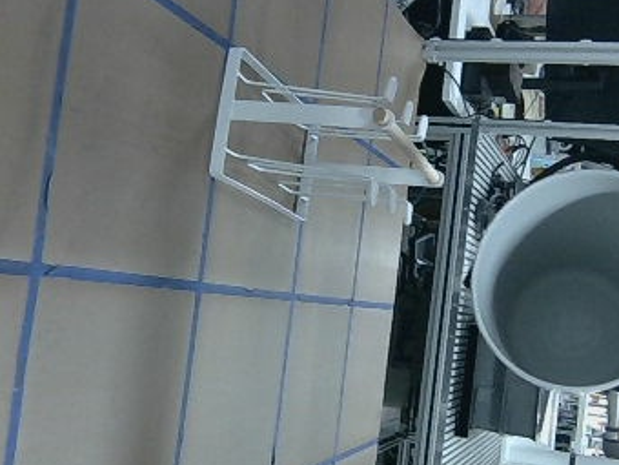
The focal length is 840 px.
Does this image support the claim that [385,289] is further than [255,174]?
Yes

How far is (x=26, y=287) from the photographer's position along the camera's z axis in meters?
0.62

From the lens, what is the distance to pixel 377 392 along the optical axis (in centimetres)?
145.6

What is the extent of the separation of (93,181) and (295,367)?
1.632ft

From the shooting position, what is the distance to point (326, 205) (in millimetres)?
1174

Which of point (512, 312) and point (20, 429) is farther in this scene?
point (20, 429)

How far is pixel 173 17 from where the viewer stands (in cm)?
77.6

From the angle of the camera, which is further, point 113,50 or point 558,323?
point 113,50

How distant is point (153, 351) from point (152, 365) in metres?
0.01

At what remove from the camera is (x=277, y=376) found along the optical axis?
107.3 centimetres

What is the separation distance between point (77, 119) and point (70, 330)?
0.532 ft

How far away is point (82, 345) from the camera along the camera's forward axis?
687mm

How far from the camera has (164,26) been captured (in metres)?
0.76

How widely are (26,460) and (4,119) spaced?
24.7 cm

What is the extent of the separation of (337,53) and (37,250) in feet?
2.13

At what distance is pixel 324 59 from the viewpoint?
44.49 inches

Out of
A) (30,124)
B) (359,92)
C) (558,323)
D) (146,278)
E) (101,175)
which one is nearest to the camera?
(558,323)

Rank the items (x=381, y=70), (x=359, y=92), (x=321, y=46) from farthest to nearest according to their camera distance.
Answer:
(x=381, y=70) → (x=359, y=92) → (x=321, y=46)

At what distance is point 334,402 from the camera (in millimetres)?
1252

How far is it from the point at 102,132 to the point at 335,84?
54.1 centimetres

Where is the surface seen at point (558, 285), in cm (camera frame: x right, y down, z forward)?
(13.7, 2.9, 45.5)

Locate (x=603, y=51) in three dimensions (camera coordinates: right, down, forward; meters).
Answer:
(0.470, -0.289, 1.327)

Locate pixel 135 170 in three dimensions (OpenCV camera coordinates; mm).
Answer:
(-147, -52, 737)
